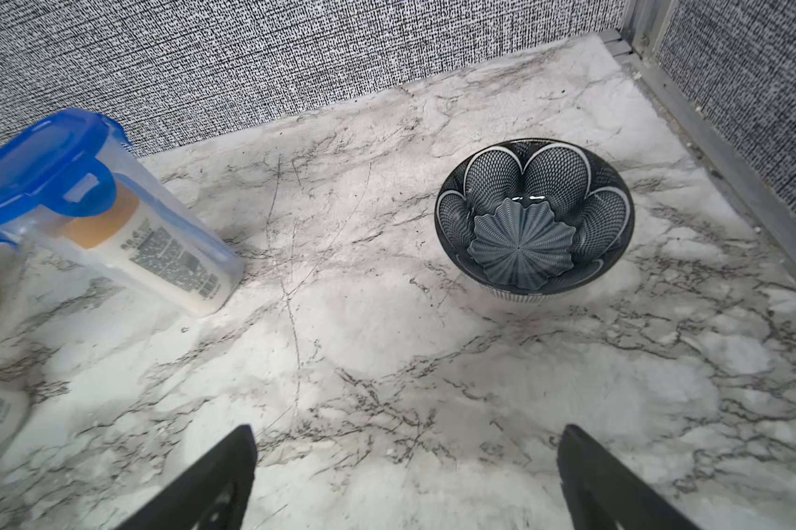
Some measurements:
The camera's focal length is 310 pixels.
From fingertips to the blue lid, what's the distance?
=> roughly 22.3 cm
